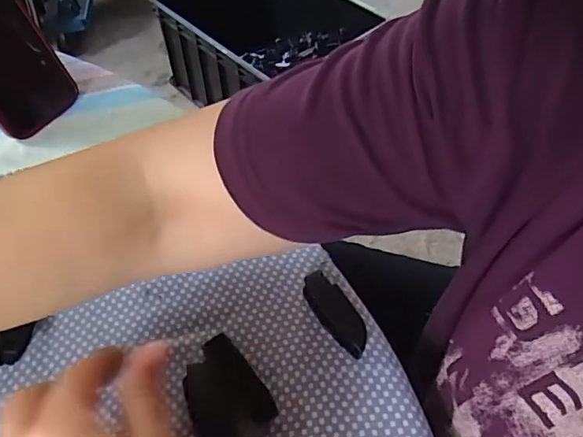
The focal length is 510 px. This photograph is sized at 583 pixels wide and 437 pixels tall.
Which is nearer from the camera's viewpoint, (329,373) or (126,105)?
(329,373)

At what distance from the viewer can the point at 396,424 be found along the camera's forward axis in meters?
0.279

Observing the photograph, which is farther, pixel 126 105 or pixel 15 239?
pixel 126 105

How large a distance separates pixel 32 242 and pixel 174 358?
0.116m

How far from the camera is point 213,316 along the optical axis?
1.030 ft

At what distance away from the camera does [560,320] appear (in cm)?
22.6

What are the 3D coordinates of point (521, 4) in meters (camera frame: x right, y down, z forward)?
(0.083, -0.079, 0.192)

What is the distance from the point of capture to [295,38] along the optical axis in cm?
153.8

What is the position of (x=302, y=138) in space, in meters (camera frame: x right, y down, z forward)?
(0.004, -0.033, 0.206)

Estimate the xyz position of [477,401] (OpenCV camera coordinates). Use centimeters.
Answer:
(9.3, 9.3, 27.0)

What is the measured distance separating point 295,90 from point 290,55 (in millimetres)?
1347

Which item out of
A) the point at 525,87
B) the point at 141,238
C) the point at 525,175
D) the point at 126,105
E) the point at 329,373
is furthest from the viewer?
the point at 126,105

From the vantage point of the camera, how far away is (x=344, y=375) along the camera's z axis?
294mm

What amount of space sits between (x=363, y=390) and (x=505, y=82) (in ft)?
0.588

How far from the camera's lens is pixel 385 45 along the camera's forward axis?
0.215 metres

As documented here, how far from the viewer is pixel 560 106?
19.1 cm

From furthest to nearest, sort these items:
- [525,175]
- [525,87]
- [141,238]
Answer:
[141,238] > [525,175] > [525,87]

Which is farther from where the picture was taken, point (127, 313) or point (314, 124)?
point (127, 313)

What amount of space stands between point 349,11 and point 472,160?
142.6 centimetres

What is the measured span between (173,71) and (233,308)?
5.241ft

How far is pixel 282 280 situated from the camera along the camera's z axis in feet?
1.081

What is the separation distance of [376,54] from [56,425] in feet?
0.624

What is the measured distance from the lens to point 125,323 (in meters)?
0.310
